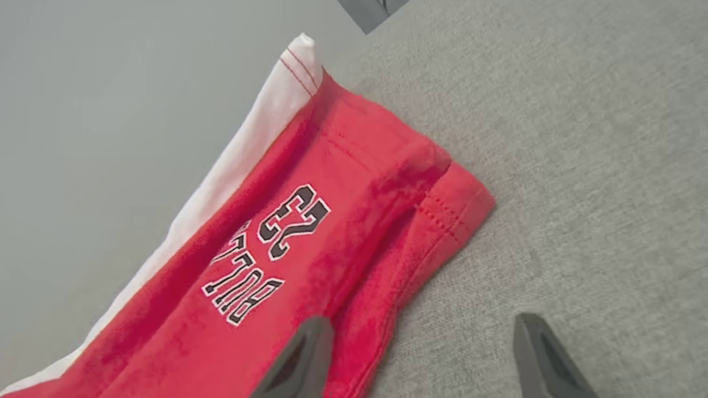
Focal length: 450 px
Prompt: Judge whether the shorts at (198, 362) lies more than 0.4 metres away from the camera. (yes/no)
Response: no

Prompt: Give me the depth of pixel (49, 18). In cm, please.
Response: I'd estimate 55.9 centimetres.

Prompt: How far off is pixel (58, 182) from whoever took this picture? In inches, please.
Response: About 27.4 inches from the camera.

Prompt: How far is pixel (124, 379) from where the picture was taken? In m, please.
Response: Roughly 0.180 metres.

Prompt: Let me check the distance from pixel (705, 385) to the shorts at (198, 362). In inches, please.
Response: It comes to 6.3 inches.

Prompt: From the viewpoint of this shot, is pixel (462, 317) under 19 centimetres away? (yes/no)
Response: yes

